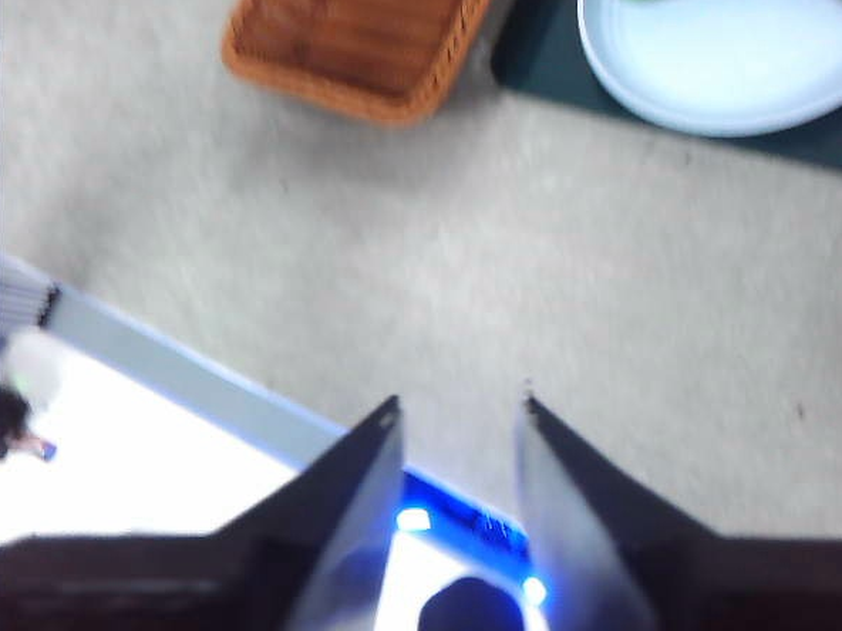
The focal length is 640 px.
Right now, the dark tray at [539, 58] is 36.8 centimeters from the gripper tips.
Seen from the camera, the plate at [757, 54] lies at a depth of 39.4 centimeters.
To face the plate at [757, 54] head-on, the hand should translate 18.2 centimeters right and 6.3 centimeters up.
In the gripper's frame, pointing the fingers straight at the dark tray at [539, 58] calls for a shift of 5.6 centimeters right and 5.9 centimeters up.
